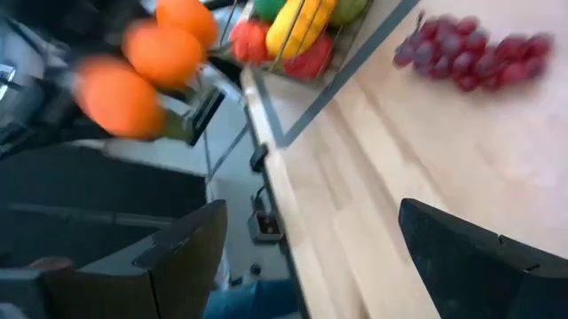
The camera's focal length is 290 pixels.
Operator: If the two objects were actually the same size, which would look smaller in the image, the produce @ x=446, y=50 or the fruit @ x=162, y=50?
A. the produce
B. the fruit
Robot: A.
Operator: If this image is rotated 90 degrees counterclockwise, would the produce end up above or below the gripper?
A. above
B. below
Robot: A.
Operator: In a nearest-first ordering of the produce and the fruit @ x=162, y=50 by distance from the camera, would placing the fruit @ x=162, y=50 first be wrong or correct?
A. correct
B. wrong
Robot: A.
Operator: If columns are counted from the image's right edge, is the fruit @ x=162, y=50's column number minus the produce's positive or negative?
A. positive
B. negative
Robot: A.
